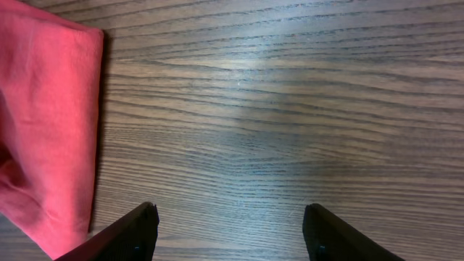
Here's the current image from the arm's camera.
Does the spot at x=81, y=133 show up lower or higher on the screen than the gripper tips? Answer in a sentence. The spot at x=81, y=133 is higher in the frame.
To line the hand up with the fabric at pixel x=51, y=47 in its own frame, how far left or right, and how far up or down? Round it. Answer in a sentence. The alignment correction needed for the fabric at pixel x=51, y=47 in the gripper's frame is 13 centimeters to the left and 6 centimeters up.
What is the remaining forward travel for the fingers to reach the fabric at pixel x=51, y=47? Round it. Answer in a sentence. The along-axis distance from the fingertips to the fabric at pixel x=51, y=47 works out to 11 centimeters.
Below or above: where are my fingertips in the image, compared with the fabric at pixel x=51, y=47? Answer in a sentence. The fingertips appear below the fabric at pixel x=51, y=47 in the image.
